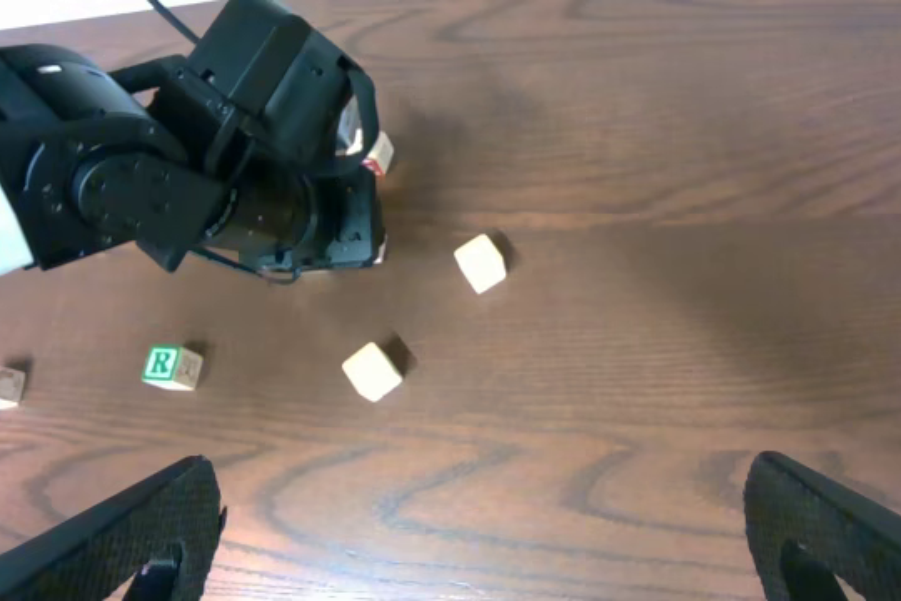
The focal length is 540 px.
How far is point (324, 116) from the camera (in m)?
0.279
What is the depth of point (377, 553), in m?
0.387
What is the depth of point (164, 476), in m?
0.084
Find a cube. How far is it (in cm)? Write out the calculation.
Pixel: (172, 364)
Edge pixels: (167, 387), (179, 346)
Span in the image = √((179 - 167)² + (387 - 346)²) = 43 px
Real span ≈ 3.4 cm
Depth = focal length × real span / span in the image = 540 × 3.4 / 43 = 42.7 cm
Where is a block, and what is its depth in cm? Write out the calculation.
Pixel: (369, 368)
Edge pixels: (355, 352), (388, 393)
Span in the image = √((388 - 355)² + (393 - 352)²) = 53 px
Real span ≈ 4.1 cm
Depth = focal length × real span / span in the image = 540 × 4.1 / 53 = 41.8 cm
